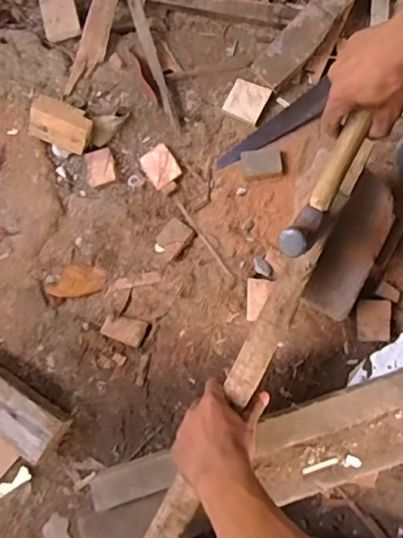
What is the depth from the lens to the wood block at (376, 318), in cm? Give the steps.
Edges: (374, 299), (374, 342)
Actual size across the view ~ 5.9 cm
Size in the image = 342 - 299 = 43 px
Focal length ~ 530 px
Depth = focal length * actual size / size in the image = 530 * 5.9 / 43 = 72.7 cm
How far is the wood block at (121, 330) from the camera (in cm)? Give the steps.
Edges: (104, 321), (145, 337)
Actual size across the view ~ 6.1 cm
Size in the image = sqrt((145 - 104)**2 + (337 - 321)**2) = 44 px
Depth = focal length * actual size / size in the image = 530 * 6.1 / 44 = 73.5 cm
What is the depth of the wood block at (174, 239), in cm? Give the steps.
Edges: (187, 225), (160, 256)
Actual size across the view ~ 5.9 cm
Size in the image = sqrt((187 - 160)**2 + (256 - 225)**2) = 41 px
Depth = focal length * actual size / size in the image = 530 * 5.9 / 41 = 76.3 cm
